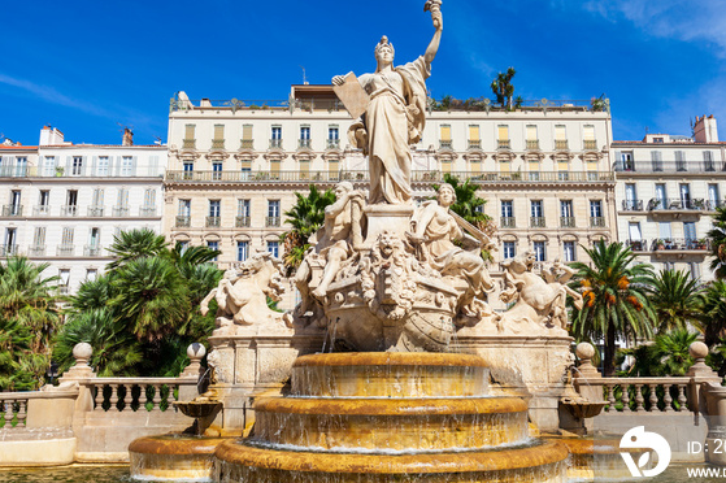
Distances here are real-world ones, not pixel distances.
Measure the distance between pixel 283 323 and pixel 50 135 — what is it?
5014 cm

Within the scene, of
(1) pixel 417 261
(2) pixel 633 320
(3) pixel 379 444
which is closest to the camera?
(3) pixel 379 444

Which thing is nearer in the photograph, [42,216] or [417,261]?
[417,261]

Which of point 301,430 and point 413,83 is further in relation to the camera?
point 413,83

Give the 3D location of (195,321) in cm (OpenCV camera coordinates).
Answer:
(-625, 299, 2330)

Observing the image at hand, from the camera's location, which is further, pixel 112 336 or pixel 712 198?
pixel 712 198

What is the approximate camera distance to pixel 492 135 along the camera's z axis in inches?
2056

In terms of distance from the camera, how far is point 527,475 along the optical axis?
7531 millimetres

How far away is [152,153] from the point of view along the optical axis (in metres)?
52.3

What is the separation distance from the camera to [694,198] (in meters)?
49.6

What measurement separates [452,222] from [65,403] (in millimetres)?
8182

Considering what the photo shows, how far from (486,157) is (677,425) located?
41.5 m

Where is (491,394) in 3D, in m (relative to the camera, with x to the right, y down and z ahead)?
(2.24, 2.66, 10.61)

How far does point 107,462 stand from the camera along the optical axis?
38.7ft

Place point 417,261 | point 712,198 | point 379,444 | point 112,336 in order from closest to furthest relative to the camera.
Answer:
1. point 379,444
2. point 417,261
3. point 112,336
4. point 712,198

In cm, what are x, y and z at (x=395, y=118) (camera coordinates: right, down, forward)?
(65, -243, 1235)

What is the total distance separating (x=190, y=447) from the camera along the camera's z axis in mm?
9328

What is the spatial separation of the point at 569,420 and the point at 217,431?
637 centimetres

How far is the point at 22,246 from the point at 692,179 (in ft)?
177

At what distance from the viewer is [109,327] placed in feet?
72.7

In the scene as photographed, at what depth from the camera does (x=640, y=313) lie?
94.5 ft

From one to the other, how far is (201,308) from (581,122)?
4720cm

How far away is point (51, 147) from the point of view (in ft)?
171
